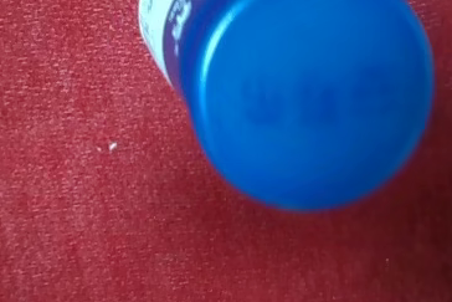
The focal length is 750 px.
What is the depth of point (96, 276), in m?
0.34
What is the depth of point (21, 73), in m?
0.32
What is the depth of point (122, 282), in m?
0.34
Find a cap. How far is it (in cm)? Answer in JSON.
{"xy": [306, 78], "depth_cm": 14.8}
